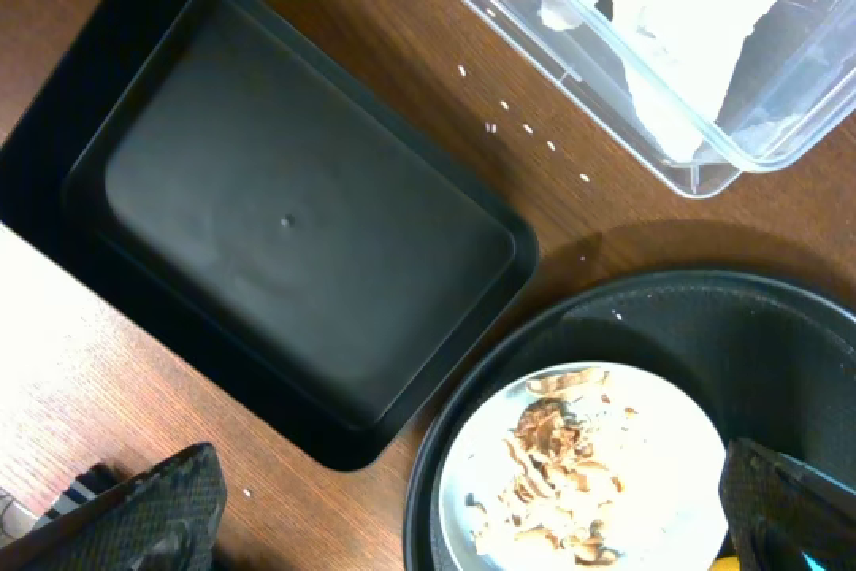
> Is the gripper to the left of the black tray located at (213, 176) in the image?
No.
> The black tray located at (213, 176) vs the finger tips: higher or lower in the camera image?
The black tray located at (213, 176) is higher in the camera image.
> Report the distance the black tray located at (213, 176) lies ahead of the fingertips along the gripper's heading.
9.8 in in the pointing direction.
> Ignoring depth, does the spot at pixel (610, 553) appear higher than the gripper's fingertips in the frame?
No.
